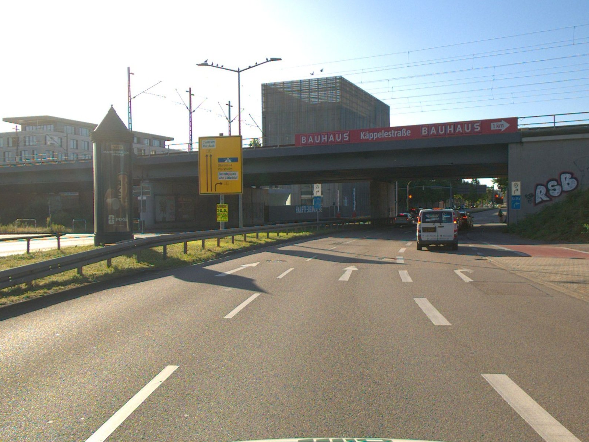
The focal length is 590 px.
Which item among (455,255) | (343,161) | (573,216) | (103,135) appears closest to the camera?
(103,135)

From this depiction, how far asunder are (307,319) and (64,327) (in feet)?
11.6

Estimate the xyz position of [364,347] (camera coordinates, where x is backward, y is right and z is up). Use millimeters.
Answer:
(-7395, 869, -1497)

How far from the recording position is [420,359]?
262 inches

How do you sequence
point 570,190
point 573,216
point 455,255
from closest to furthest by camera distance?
point 455,255, point 573,216, point 570,190

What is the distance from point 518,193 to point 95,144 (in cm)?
2859

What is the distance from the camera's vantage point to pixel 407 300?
11.9 metres

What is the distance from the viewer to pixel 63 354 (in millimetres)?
6807

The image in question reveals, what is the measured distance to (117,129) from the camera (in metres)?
23.8

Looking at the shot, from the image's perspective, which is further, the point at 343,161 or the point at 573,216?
the point at 343,161

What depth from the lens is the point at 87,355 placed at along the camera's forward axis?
22.1ft

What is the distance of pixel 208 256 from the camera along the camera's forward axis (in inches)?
850

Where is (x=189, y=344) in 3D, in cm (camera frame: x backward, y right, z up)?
(-740, -129, -145)

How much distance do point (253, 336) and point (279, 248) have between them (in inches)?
830

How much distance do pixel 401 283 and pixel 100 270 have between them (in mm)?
7940

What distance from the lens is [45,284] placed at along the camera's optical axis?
12215 mm

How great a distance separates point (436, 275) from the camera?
665 inches

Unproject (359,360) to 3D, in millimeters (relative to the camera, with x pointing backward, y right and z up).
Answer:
(-6696, 736, -1493)

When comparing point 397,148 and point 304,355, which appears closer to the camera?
point 304,355

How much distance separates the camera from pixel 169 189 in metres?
63.4

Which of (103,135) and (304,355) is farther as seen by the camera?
(103,135)

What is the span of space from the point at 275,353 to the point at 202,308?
3.68 m

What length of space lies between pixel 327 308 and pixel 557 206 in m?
33.3
